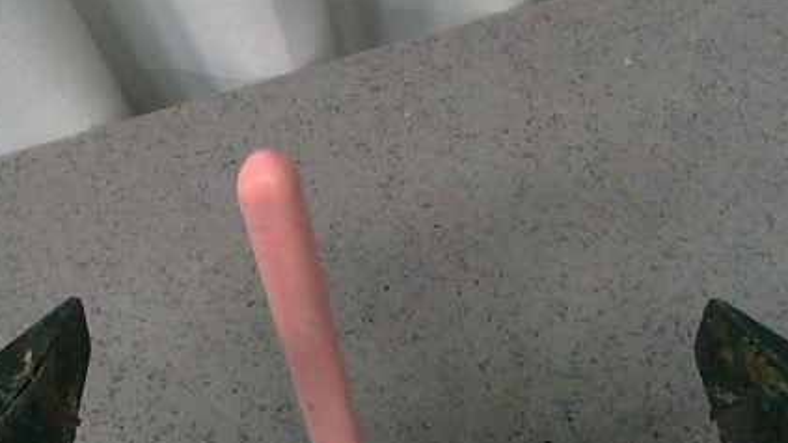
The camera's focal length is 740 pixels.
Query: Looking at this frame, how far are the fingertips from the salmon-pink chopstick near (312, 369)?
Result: Something like 0.4 inches.
